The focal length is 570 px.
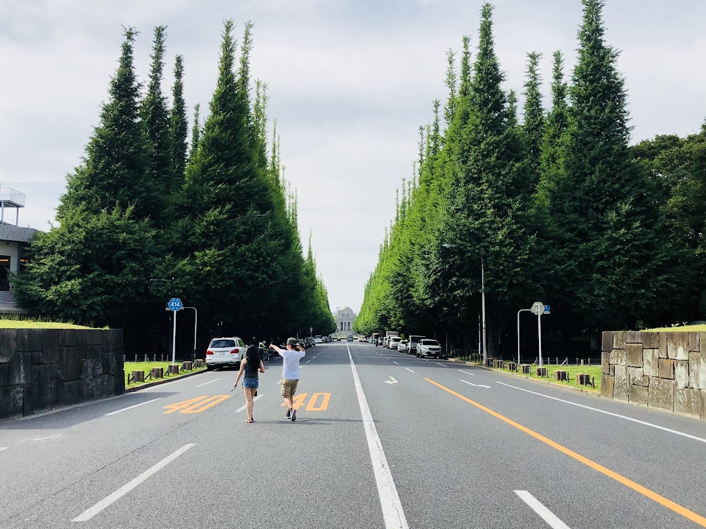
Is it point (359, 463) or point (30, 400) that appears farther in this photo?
point (30, 400)

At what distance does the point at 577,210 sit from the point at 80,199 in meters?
32.4

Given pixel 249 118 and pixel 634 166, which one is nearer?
pixel 634 166

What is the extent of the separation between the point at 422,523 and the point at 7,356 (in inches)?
398

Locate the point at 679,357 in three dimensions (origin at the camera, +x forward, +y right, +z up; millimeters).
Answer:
(13673, 7565, -2162)

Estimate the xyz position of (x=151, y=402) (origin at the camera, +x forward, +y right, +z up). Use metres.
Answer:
(14.50, -5.19, -3.55)

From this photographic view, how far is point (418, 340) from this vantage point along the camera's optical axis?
185 ft

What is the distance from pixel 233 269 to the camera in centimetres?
3623

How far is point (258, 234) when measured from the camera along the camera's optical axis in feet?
127

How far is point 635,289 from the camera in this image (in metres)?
36.3

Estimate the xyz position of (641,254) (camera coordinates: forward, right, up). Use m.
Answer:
(36.63, 17.93, 0.61)

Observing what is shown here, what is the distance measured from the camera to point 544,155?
46569 millimetres

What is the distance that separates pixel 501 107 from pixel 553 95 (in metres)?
12.7

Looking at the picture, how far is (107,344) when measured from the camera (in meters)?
16.5

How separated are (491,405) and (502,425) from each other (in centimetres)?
337

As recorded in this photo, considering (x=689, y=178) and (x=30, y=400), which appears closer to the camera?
(x=30, y=400)

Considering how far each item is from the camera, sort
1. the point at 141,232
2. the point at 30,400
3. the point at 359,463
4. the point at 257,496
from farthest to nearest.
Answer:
1. the point at 141,232
2. the point at 30,400
3. the point at 359,463
4. the point at 257,496

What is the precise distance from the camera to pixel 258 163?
46822 mm

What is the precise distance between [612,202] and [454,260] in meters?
10.8

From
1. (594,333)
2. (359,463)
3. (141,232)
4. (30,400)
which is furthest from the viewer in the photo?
(594,333)

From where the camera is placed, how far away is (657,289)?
36.2m

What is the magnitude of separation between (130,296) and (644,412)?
94.3ft

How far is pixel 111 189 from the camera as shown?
36.8 metres
